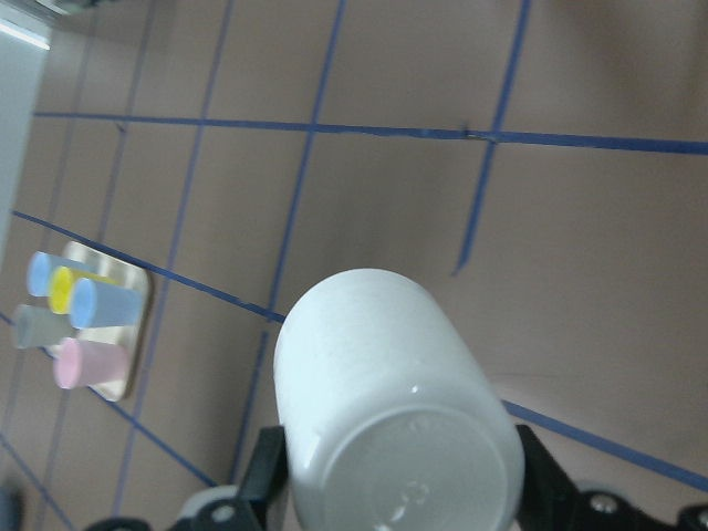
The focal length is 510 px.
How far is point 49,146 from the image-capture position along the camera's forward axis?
1260mm

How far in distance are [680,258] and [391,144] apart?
319mm

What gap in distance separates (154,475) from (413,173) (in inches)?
23.25

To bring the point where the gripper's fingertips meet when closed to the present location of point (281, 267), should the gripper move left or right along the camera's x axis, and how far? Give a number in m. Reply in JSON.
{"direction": "left", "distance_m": 0.112}

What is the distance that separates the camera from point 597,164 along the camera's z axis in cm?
45.3

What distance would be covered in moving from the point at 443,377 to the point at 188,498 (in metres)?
0.701

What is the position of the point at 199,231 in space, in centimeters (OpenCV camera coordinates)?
(-24.7, -5.3, 81.2)

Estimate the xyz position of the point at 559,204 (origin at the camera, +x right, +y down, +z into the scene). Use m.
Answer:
(0.185, -0.056, 0.470)

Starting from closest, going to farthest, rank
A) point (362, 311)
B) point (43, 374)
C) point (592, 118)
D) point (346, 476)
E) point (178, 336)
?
point (346, 476)
point (362, 311)
point (592, 118)
point (178, 336)
point (43, 374)

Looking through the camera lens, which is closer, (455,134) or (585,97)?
(585,97)

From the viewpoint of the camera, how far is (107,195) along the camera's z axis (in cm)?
101.2

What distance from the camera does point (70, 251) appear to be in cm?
103.2

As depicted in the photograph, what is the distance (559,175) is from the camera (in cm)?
47.3

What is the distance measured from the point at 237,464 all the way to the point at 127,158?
2.040 ft

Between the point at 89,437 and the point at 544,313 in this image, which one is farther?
the point at 89,437

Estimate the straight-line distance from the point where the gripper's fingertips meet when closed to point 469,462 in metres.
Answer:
0.041

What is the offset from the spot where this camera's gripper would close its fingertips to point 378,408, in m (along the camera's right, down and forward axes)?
(-0.006, -0.024, -0.040)

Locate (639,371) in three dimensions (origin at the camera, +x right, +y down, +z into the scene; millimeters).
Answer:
(227, 84, 410)

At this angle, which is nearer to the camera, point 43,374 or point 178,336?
point 178,336

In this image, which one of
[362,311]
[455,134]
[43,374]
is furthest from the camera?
[43,374]

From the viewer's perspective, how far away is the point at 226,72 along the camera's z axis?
826mm

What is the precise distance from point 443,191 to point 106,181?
0.764 meters

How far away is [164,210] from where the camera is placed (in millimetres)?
871

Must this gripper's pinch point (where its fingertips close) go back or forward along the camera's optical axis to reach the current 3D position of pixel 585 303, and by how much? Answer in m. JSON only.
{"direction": "forward", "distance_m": 0.284}

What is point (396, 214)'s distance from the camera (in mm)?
579

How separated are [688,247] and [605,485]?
0.201m

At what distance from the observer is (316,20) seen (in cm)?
69.9
